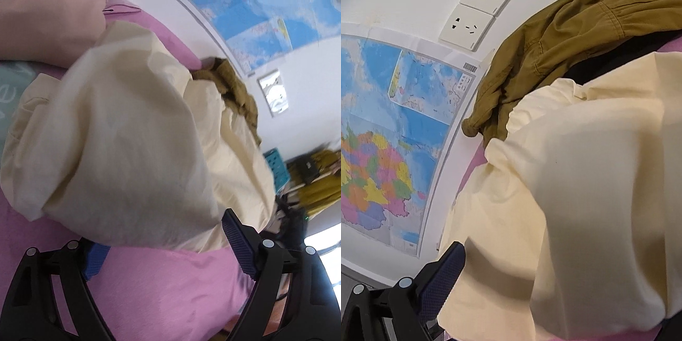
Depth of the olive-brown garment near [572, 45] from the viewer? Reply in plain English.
The distance from the camera to the olive-brown garment near [572, 45] is 164 mm.
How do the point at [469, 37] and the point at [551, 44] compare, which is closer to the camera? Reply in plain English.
In the comparison between the point at [469, 37] and the point at [551, 44], the closer to the camera is the point at [551, 44].
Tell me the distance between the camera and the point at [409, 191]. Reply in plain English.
The range from the camera to the point at [409, 191] is 605 mm.
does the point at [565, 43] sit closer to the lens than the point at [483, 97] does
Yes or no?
yes
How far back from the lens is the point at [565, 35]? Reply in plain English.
The depth of the point at [565, 35] is 180 mm.
